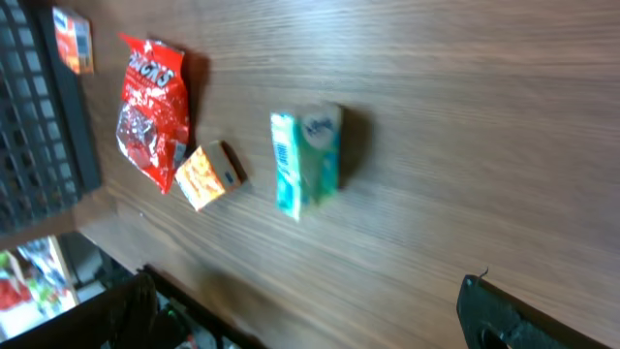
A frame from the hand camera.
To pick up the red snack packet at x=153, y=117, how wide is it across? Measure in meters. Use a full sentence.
The red snack packet at x=153, y=117 has a width of 0.078 m.

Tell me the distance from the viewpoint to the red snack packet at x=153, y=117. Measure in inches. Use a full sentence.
The estimated depth of the red snack packet at x=153, y=117 from the camera is 13.1 in.

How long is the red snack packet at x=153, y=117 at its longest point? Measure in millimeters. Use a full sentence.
The maximum extent of the red snack packet at x=153, y=117 is roughly 146 mm.

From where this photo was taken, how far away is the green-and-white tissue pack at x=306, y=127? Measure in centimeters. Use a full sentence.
The green-and-white tissue pack at x=306, y=127 appears at a camera distance of 20.4 cm.

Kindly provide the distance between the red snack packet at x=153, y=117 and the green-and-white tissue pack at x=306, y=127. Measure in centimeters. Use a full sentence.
The distance separating the red snack packet at x=153, y=117 and the green-and-white tissue pack at x=306, y=127 is roughly 21.0 cm.

